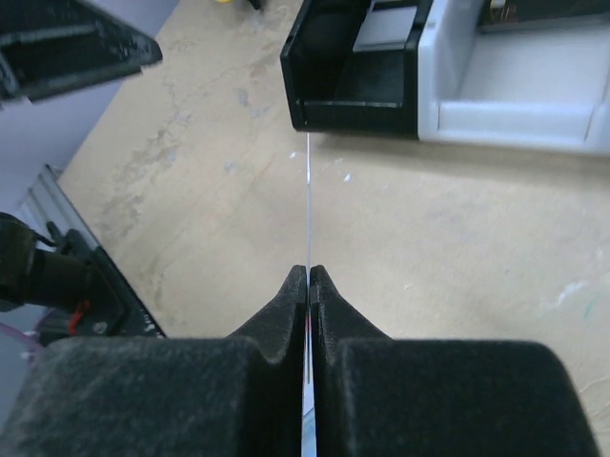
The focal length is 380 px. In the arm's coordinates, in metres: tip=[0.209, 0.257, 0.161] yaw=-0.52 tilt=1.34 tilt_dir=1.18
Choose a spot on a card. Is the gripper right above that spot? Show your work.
Card: pixel (309, 205)
Where the gripper would land: (413, 328)
Error right in the image ≈ -0.079 m
Error up in the image ≈ 0.114 m
Image right, in the arm's axes = (cos(yaw), sin(yaw)) = (cos(-0.52), sin(-0.52)) = (0.868, -0.497)
Image up, in the arm's axes = (-sin(yaw), cos(yaw)) = (0.497, 0.868)
Move = error right × image right + error up × image up = -0.079 × (0.868, -0.497) + 0.114 × (0.497, 0.868) = (-0.012, 0.138) m
New position = tip + move = (0.209, 0.257) + (-0.012, 0.138) = (0.197, 0.395) m
Length of the move = √((-0.012)² + 0.138²) = 0.139 m
Lined up (within 0.02 m)? 0.139 ≥ 0.02, so no
